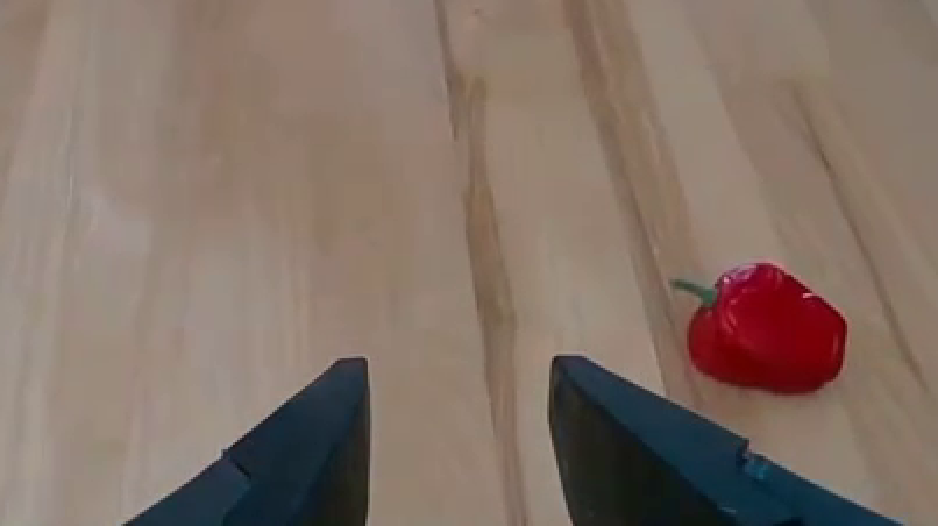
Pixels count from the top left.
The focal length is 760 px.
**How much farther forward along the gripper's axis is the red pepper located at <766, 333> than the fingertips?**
~7.5cm.

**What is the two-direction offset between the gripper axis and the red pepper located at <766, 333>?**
8.4cm right, 2.3cm down.

